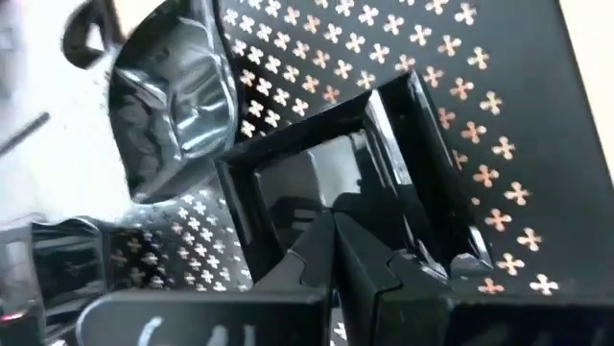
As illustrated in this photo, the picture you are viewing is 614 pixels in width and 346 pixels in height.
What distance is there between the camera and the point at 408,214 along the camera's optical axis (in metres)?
0.12

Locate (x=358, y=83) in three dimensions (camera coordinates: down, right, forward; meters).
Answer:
(-0.039, 0.020, 0.129)

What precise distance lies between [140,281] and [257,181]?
0.439 feet

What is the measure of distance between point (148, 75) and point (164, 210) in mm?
86

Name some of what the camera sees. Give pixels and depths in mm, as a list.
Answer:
- square plate [336, 183]: 136 mm
- glossy plate [177, 106]: 168 mm

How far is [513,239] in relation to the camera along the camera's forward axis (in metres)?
0.11

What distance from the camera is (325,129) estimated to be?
5.11 inches

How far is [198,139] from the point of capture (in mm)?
165

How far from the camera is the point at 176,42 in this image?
149 millimetres

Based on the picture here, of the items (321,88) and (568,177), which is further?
(321,88)

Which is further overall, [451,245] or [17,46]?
[17,46]

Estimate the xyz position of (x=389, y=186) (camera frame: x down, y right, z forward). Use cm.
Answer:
(0.4, 3.2, 12.5)

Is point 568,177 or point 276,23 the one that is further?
point 276,23

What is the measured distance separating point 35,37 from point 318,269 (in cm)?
74.1

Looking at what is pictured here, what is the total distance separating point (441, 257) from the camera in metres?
0.12

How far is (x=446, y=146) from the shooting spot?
0.12m

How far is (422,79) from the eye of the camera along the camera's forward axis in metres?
0.12

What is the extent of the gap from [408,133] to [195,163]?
4.29 inches
